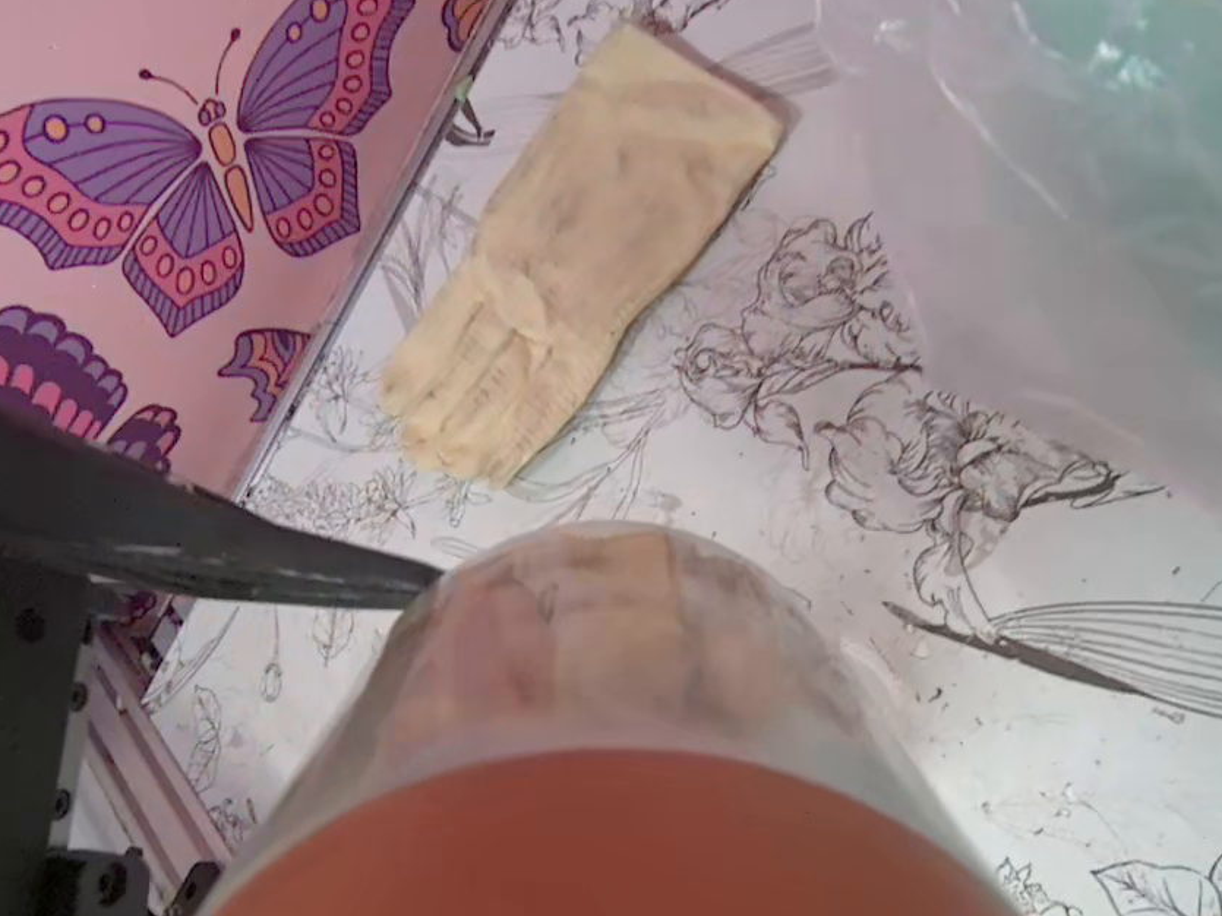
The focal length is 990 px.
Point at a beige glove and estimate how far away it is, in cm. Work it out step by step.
Location: (644, 160)
Edge pixels: (419, 462), (706, 71)
Size in pixels = sqrt((706 - 419)^2 + (462 - 71)^2) = 485 px
Physical size: about 24.3 cm
Depth = focal length * physical size / size in pixels = 990 * 24.3 / 485 = 49.6 cm
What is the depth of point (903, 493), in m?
0.41
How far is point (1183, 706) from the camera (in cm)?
34.2
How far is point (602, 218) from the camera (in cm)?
51.7
